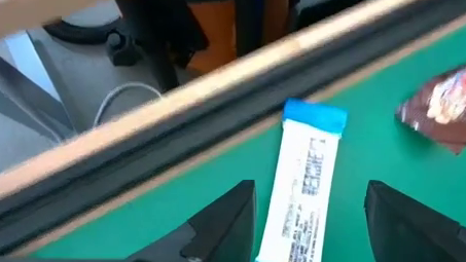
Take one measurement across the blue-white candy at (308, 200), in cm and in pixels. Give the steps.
True size: about 2.8 cm
Opposite edges: (272, 194), (329, 205)
Size in the image = sqrt((329 - 272)^2 + (205 - 194)^2) = 58 px
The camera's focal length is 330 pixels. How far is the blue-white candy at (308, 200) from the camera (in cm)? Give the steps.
Distance from the camera = focal length * true size / size in the image = 330 * 2.8 / 58 = 15.9 cm
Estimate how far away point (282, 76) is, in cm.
17.5
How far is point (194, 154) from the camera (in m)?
0.170
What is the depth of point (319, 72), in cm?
17.9
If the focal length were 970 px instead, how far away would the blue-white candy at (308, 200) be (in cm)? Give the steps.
Distance from the camera = focal length * true size / size in the image = 970 * 2.8 / 58 = 46.8 cm
